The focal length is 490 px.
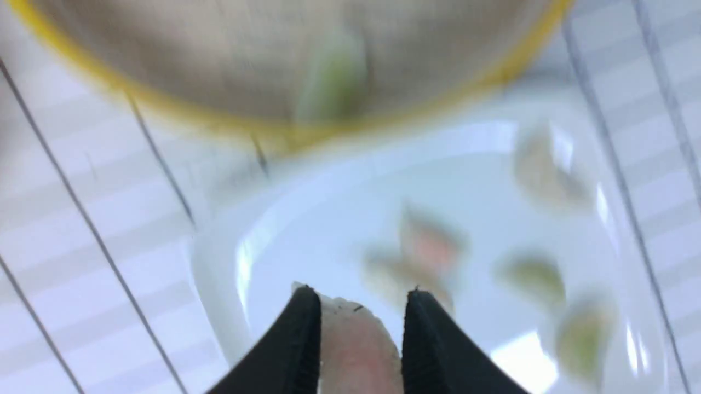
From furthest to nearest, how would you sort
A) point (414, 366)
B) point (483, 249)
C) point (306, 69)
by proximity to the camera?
point (483, 249) > point (306, 69) > point (414, 366)

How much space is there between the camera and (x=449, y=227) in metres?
0.29

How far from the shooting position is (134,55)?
0.727ft

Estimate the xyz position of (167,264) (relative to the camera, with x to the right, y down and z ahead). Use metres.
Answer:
(-0.096, 0.032, 0.258)

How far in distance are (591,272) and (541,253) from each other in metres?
0.04

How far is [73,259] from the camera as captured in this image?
0.25m

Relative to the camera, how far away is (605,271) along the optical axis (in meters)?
0.31

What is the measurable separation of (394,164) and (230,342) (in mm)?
132

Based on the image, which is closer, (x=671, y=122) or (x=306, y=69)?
(x=306, y=69)

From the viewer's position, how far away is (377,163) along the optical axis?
0.27m

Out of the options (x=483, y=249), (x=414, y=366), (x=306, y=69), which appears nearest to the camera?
(x=414, y=366)

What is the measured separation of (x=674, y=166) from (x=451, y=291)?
0.540 feet

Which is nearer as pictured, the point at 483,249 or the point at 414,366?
the point at 414,366

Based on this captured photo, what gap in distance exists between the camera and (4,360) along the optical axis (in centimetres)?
25.1

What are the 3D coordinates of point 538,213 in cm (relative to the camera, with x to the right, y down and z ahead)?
(11.1, 0.6, 29.5)

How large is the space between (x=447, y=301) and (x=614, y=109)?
15.4cm

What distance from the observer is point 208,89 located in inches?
9.05

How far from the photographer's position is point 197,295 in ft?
0.86

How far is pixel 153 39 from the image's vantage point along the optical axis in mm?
228

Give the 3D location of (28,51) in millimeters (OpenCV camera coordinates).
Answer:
(-156, -73, 238)

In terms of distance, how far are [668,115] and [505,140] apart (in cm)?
11.4

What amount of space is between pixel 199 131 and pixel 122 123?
37mm

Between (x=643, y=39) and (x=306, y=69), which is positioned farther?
(x=643, y=39)
